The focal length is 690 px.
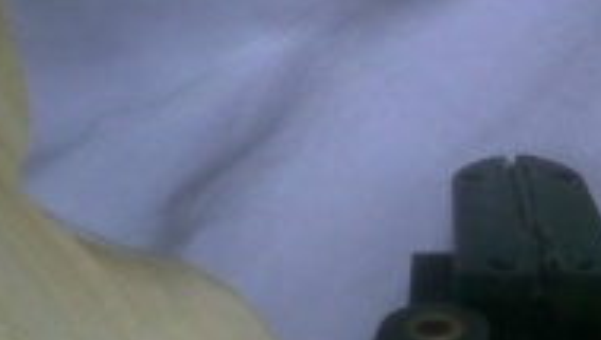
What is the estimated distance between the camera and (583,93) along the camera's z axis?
9.4 cm

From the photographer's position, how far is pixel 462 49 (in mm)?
105

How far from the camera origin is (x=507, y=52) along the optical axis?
0.10m

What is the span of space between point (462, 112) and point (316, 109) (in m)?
0.02

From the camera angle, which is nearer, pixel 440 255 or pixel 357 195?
pixel 440 255

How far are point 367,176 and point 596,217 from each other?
0.123 ft

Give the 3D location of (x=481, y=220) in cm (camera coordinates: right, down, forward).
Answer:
(2.2, 0.6, 8.1)

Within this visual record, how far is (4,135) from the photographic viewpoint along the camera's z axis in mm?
157

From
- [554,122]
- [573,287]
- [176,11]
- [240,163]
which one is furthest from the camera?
[176,11]

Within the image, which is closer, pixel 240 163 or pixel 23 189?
pixel 240 163

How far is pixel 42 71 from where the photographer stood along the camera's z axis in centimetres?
15.1

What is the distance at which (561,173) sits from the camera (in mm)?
88

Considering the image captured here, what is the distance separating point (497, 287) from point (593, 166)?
0.03 metres

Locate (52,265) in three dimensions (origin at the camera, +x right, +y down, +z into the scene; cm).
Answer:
(-4.6, 1.8, 14.5)

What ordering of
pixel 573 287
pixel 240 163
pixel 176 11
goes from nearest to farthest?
pixel 573 287
pixel 240 163
pixel 176 11

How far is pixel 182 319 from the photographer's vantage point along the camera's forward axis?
13.1cm

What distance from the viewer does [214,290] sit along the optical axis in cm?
13.0

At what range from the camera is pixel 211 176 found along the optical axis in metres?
0.12

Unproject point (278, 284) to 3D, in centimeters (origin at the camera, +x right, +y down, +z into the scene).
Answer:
(-0.3, 1.8, 11.5)

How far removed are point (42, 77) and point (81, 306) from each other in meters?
0.05

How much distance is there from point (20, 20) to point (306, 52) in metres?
0.07

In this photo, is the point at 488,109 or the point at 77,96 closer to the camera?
the point at 488,109
